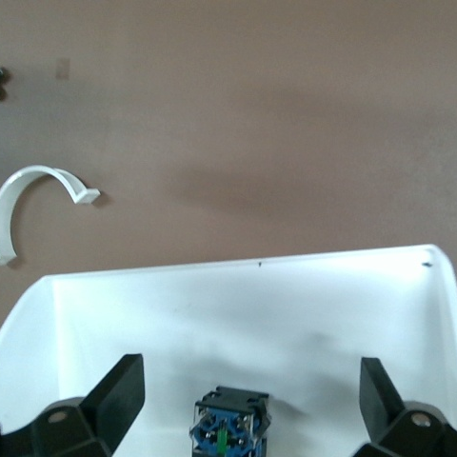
<question>How far must the jaws travel forward to reach the level of the button at pixel [228, 427]?</question>
<answer>approx. 21 mm</answer>
<question>Is the button at pixel [228, 427] within 20 mm of the gripper's line of approach? (yes/no)</question>
<answer>no</answer>
